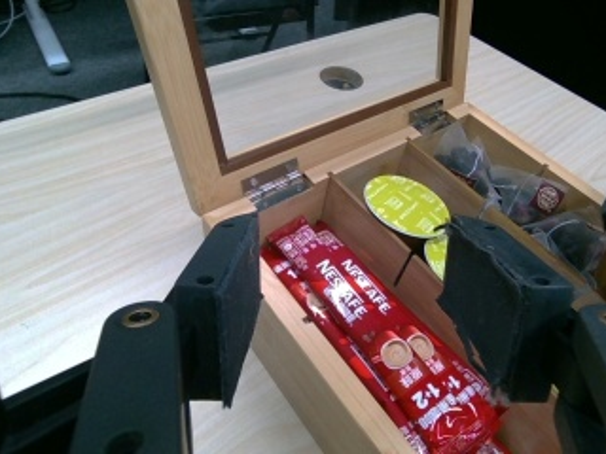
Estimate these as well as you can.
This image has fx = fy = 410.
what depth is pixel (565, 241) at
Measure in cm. 24.7 centimetres.
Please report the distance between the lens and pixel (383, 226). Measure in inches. 8.8 inches.
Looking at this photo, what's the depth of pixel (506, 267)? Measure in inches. 3.0 inches.
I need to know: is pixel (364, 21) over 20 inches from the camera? No.
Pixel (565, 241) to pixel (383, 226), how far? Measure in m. 0.121 metres.
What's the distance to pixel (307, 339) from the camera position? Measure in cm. 17.9 centimetres.
